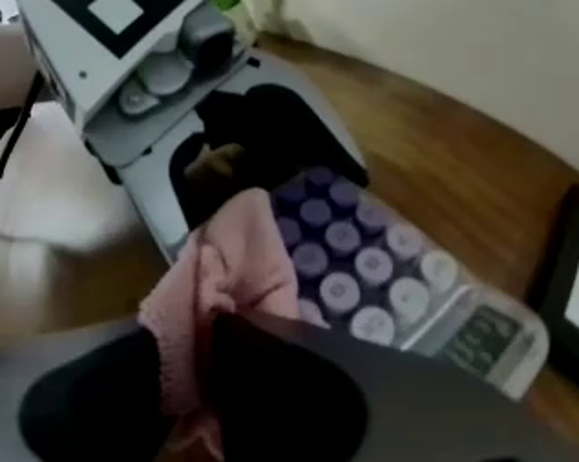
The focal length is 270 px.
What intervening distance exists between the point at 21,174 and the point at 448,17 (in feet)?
1.77

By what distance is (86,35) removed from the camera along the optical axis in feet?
0.21

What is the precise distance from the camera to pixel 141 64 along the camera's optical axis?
9.6 centimetres

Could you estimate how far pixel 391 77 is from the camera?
0.923 ft

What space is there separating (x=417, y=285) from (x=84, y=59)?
15.9 centimetres

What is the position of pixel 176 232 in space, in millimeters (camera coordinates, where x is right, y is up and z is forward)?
(-51, -2, 120)

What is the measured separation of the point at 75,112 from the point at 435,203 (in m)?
0.21

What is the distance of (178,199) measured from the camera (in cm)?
12.3

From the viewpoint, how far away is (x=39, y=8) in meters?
0.05

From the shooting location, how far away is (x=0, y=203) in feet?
0.74

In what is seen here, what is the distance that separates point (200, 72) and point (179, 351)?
12.3 cm

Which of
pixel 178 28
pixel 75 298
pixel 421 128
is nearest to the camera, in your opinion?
pixel 178 28

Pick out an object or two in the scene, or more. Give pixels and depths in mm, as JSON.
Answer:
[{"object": "cloth", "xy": [218, 276], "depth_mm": 114}]

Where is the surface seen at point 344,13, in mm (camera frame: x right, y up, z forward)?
(86, 265, 289)

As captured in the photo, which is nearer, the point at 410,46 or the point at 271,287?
the point at 271,287

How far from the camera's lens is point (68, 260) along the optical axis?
17.5 cm

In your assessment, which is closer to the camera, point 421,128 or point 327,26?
point 421,128

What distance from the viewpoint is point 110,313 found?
15.0 centimetres
